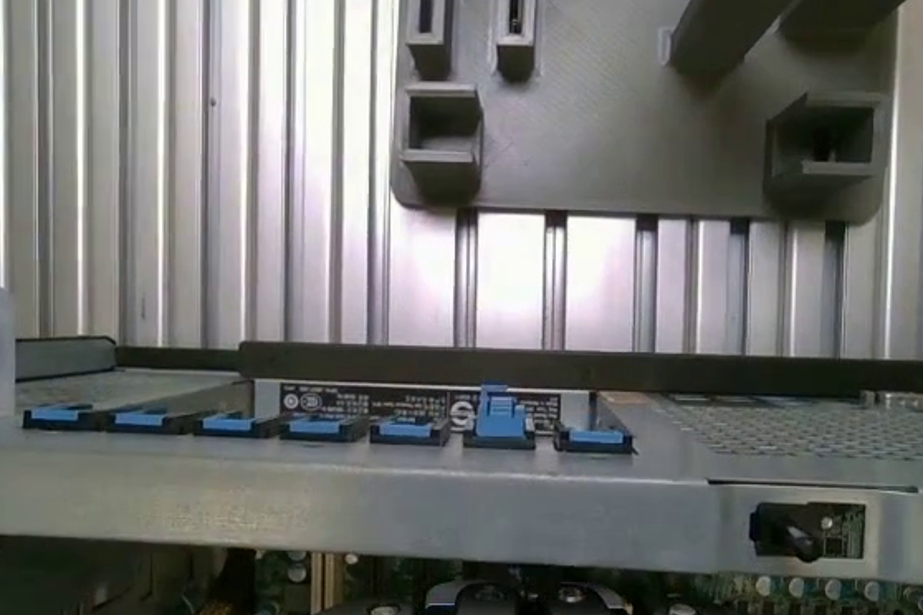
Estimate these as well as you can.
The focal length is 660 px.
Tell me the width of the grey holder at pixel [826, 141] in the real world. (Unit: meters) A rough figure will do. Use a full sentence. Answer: The breadth of the grey holder at pixel [826, 141] is about 0.04 meters.
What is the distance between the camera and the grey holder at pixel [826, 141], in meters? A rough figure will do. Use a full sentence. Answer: The distance from the camera to the grey holder at pixel [826, 141] is 0.26 meters.
